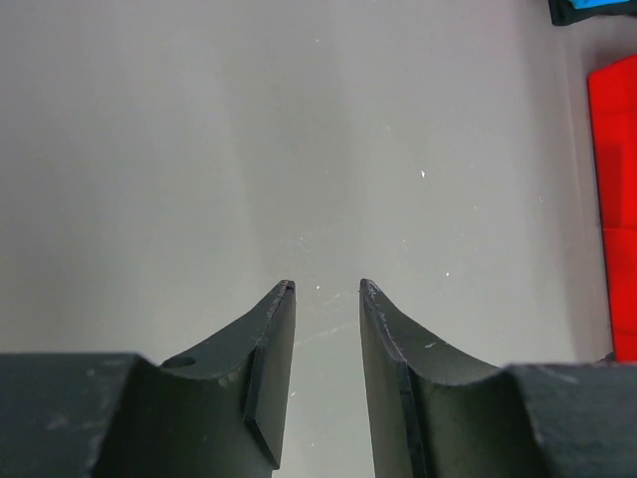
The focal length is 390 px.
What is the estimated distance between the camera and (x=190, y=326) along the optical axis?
0.29m

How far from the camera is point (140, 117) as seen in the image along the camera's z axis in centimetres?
27.5

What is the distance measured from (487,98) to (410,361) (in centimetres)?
42.4

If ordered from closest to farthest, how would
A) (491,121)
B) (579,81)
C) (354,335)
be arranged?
(354,335) < (491,121) < (579,81)

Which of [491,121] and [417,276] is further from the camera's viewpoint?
[491,121]

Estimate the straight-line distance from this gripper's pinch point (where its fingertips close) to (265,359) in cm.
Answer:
7.1

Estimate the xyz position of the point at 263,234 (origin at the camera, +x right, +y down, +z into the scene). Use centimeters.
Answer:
(-4.9, -0.4, 31.6)

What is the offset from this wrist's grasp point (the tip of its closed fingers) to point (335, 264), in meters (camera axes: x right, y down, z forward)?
(0.010, 0.003, 0.197)

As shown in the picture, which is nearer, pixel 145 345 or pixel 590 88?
pixel 145 345

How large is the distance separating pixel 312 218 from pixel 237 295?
89 millimetres

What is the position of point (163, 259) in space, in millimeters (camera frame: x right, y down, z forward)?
(-117, 14, 284)

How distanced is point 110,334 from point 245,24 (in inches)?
10.02

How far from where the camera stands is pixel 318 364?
0.34 m

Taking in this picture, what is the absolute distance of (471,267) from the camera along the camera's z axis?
16.47 inches

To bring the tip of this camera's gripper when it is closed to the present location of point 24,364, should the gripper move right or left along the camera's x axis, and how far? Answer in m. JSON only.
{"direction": "left", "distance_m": 0.028}

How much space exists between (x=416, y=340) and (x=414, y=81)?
349mm

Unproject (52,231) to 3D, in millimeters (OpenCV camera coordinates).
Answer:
(-179, -5, 253)

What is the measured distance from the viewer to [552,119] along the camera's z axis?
0.47 meters

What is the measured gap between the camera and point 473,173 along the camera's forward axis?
416 millimetres

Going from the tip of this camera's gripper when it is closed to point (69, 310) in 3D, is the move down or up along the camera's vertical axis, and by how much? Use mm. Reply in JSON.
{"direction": "down", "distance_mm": 28}

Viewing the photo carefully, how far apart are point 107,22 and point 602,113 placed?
1.811 ft

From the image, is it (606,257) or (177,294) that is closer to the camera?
(177,294)

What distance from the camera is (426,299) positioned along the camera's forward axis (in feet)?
1.29

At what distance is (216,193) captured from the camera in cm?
29.9

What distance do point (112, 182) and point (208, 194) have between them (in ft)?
0.21

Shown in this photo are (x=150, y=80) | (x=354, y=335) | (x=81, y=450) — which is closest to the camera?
(x=81, y=450)

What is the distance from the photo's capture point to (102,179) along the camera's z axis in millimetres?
265
